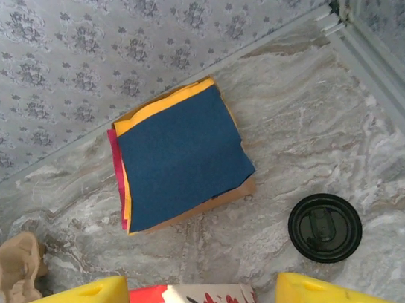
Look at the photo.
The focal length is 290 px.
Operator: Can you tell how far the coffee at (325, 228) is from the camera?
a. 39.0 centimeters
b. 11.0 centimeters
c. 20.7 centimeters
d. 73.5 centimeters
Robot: a. 39.0 centimeters
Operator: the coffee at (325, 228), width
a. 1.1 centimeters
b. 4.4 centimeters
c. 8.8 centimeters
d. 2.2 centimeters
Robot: c. 8.8 centimeters
